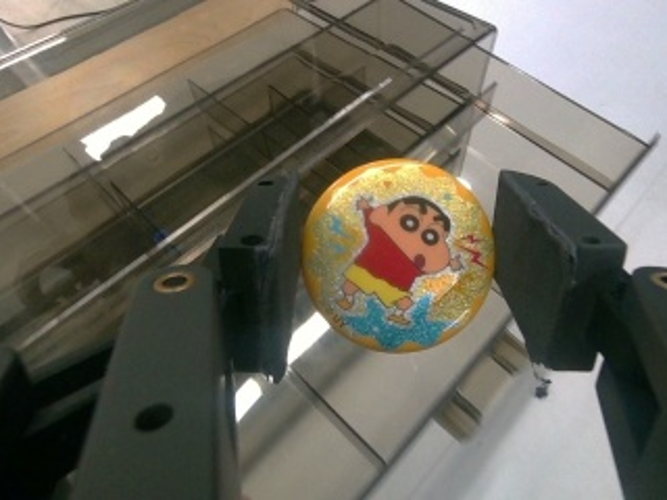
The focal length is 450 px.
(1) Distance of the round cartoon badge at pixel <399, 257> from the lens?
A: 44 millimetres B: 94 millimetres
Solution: B
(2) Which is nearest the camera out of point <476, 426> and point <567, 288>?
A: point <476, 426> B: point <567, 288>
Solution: B
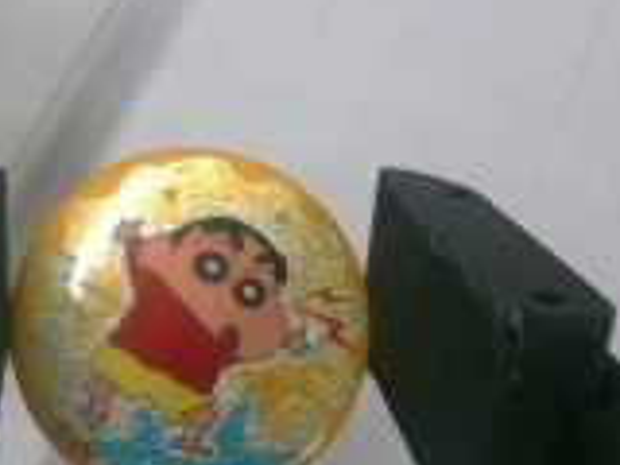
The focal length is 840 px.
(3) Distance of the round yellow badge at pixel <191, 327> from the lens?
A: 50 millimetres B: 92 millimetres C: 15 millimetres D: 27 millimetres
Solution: B
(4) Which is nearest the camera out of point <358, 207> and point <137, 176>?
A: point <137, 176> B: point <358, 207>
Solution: A
